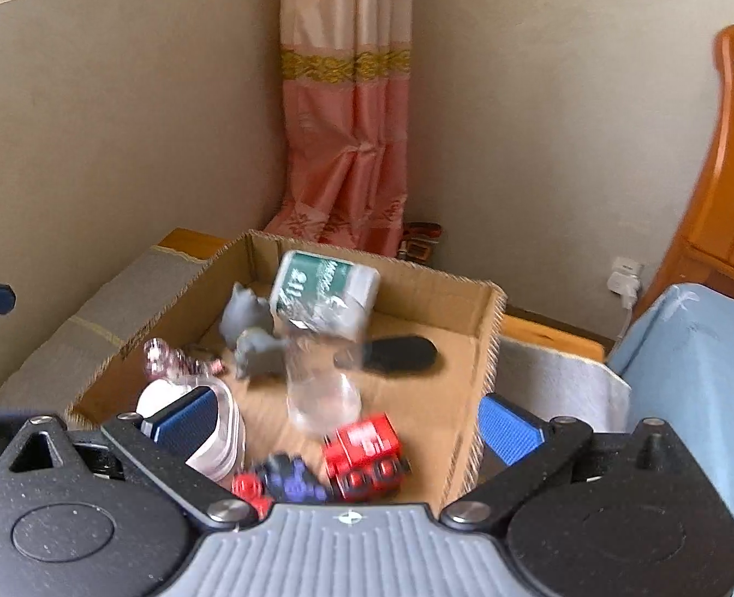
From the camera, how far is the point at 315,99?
2.151 ft

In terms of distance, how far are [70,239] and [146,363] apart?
26.6 cm

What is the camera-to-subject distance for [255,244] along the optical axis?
0.390 m

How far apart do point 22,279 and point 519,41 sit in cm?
100.4

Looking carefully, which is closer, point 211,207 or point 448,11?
point 211,207

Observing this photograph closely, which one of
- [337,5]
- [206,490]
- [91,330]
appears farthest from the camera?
[337,5]

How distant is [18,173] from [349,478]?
0.440 meters

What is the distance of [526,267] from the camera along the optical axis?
1072mm

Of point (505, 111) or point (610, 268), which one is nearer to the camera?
point (505, 111)

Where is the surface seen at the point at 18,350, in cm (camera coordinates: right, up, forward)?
(-41.4, -6.2, 34.9)

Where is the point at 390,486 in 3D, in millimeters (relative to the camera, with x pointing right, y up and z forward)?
(16, -119, 240)

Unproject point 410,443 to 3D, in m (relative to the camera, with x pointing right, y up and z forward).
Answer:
(0.033, -0.107, 0.288)

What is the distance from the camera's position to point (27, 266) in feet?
1.126

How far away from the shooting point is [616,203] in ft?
2.825

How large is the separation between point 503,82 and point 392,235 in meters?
0.455

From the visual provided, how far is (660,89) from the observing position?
0.650 metres

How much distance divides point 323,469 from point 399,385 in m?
0.100

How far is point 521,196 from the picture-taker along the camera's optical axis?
96.1 centimetres

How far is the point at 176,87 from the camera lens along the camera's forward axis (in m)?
0.481

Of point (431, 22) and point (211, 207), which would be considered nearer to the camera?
point (211, 207)

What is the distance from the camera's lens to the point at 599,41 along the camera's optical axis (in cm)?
65.5

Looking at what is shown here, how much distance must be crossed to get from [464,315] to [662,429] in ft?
0.966

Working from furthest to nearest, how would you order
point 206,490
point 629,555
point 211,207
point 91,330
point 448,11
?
point 448,11
point 211,207
point 91,330
point 206,490
point 629,555
